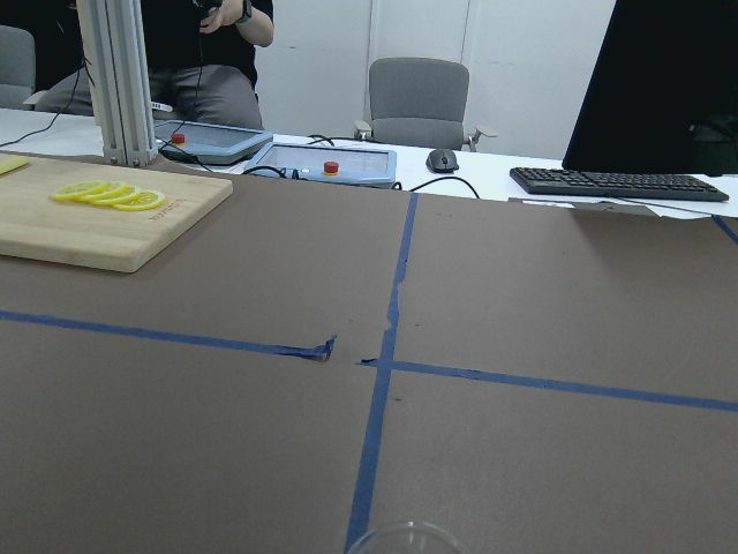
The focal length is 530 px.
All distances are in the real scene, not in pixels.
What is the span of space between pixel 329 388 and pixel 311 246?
0.756ft

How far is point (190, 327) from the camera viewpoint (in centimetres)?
41.5

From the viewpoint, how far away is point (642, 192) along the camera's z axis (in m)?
1.13

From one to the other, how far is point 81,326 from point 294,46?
2362 mm

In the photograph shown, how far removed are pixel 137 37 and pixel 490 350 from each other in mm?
590

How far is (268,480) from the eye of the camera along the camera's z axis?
29.0cm

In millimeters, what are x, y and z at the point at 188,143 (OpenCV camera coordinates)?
(-395, -286, 1159)

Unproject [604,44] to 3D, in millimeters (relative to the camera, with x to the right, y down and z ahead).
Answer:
(299, -295, 680)

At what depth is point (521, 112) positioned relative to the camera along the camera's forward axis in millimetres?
2526

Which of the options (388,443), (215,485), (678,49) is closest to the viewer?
(215,485)

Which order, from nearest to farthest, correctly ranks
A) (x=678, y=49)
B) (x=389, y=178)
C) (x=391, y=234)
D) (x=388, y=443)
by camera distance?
(x=388, y=443) < (x=391, y=234) < (x=678, y=49) < (x=389, y=178)

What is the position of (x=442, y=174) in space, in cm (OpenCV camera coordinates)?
(16.1, -22.5, 119.4)

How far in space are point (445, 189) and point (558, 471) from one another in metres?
0.84

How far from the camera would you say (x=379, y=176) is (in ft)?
3.44

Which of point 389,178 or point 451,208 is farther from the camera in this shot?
point 389,178

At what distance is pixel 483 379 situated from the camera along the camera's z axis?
15.08 inches

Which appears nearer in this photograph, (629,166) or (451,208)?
(451,208)

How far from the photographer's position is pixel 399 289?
49.4 cm

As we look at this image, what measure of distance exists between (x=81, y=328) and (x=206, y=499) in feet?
0.65

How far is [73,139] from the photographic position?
1.25m

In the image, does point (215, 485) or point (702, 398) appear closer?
point (215, 485)

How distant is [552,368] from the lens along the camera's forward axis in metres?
0.40

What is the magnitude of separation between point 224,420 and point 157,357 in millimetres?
86
